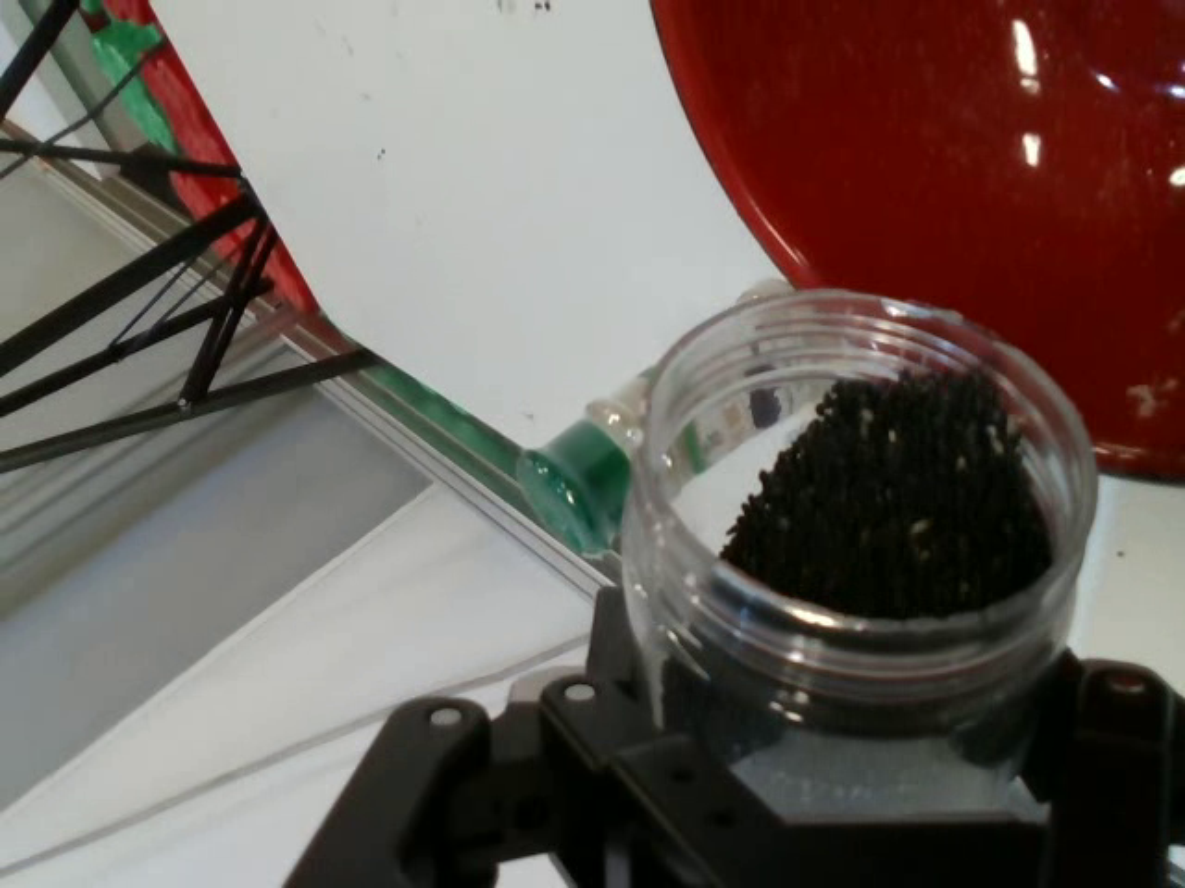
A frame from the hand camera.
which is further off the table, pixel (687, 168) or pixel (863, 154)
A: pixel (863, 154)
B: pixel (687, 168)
A
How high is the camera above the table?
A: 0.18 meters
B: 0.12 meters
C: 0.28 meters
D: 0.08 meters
A
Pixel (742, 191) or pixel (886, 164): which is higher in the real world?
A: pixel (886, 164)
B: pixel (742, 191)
B
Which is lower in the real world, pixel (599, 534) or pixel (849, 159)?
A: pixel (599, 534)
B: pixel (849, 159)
B
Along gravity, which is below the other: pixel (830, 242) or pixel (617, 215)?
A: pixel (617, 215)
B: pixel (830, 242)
A
